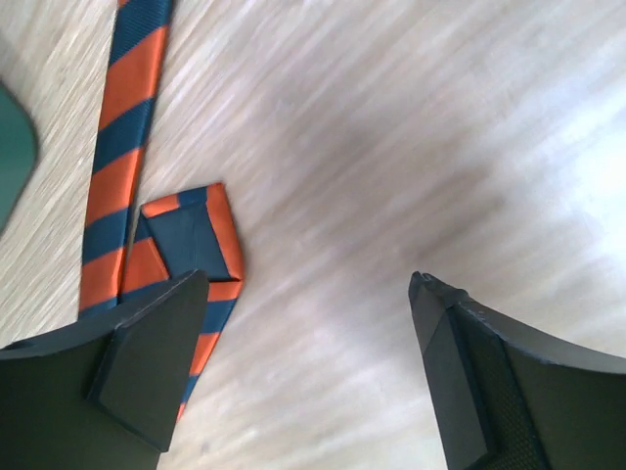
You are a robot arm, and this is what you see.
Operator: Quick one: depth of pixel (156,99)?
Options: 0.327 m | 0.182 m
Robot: 0.182 m
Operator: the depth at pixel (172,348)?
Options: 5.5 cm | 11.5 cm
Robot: 11.5 cm
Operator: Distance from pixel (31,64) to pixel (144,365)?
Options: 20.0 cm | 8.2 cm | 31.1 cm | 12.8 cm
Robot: 20.0 cm
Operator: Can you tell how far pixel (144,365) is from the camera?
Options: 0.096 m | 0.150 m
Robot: 0.096 m
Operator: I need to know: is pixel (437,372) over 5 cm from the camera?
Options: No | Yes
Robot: Yes
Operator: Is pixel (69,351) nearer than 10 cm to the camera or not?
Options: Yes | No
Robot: Yes
